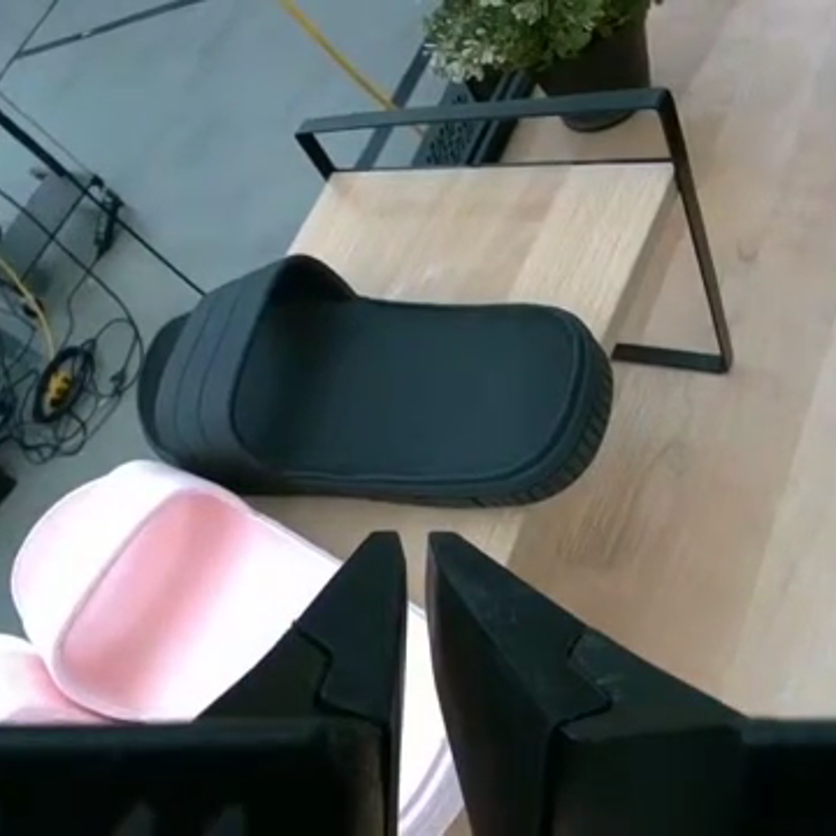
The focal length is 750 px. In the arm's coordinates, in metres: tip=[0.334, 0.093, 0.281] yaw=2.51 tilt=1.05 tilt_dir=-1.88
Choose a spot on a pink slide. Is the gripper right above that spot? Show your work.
Pink slide: at (170, 579)
Spot straight below the gripper: (700, 818)
Gap right in the image ≈ -0.148 m
Gap up in the image ≈ 0.072 m
Image right, in the arm's axes = (cos(yaw), sin(yaw)) = (cos(2.51), sin(2.51)) = (-0.807, 0.590)
Image up, in the arm's axes = (-sin(yaw), cos(yaw)) = (-0.590, -0.807)
Move = gap right × image right + gap up × image up = -0.148 × (-0.807, 0.590) + 0.072 × (-0.590, -0.807) = (0.077, -0.145) m
New position = tip + move = (0.334, 0.093) + (0.077, -0.145) = (0.411, -0.052) m
Length of the move = √(0.077² + (-0.145)²) = 0.164 m
Lined up (within 0.02 m)? 0.164 ≥ 0.02, so no
